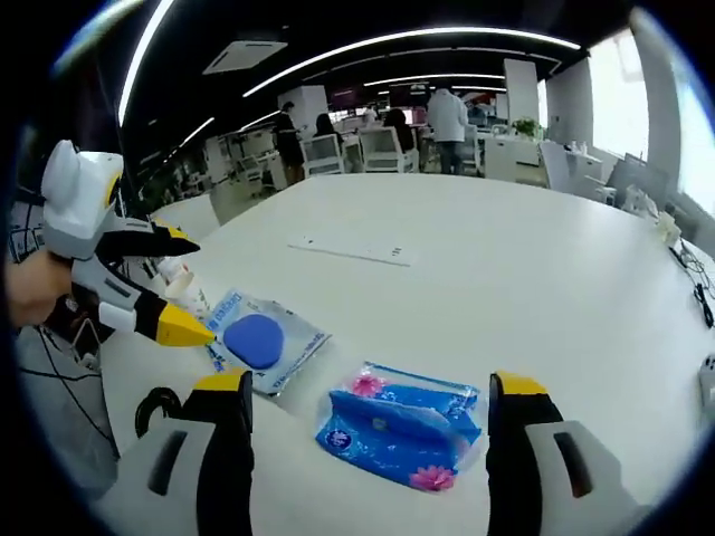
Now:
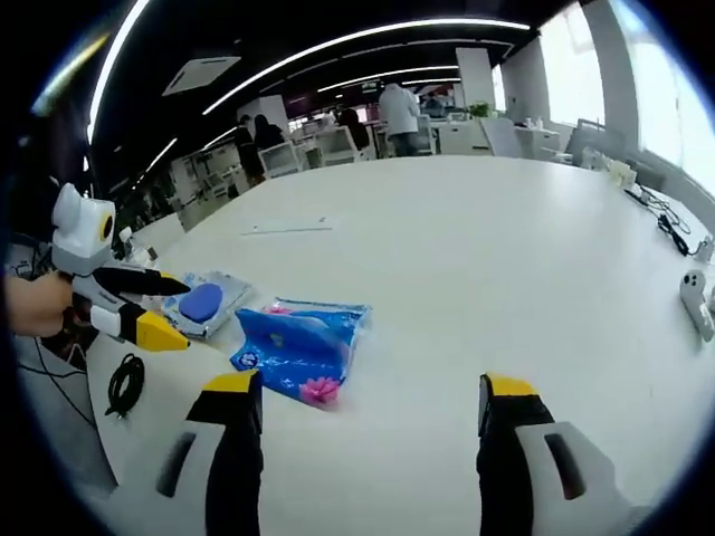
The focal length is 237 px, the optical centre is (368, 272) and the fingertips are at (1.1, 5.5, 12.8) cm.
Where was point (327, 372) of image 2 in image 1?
[437, 460]
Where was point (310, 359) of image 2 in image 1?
[416, 445]
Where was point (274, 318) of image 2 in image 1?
[378, 405]
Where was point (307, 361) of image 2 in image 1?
[414, 447]
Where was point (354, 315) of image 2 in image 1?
[461, 398]
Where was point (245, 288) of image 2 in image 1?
[318, 339]
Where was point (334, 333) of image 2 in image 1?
[456, 429]
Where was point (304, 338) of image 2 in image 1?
[415, 428]
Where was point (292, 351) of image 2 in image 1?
[395, 435]
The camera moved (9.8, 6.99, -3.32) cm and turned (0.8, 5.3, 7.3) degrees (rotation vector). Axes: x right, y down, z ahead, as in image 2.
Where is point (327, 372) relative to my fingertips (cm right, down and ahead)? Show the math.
Same point in image 1: (437, 460)
Lens distortion: too large to triangulate
Estimated depth ≈ 18.3 cm
Right of the camera ≈ -3.4 cm
Down from the camera ≈ 8.3 cm
Offset = (right, down, depth) - fingertips = (-3.4, 8.3, 18.3) - (1.1, 5.5, 12.8) = (-4.5, 2.8, 5.5) cm
Would the fingertips close on that exact spot? no
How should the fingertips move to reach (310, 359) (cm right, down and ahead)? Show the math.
Same point in image 1: (416, 445)
Lens distortion: too large to triangulate
Estimated depth ≈ 19.7 cm
Right of the camera ≈ -5.2 cm
Down from the camera ≈ 7.7 cm
Offset = (right, down, depth) - fingertips = (-5.2, 7.7, 19.7) - (1.1, 5.5, 12.8) = (-6.3, 2.2, 6.9) cm
Would the fingertips close on that exact spot? no
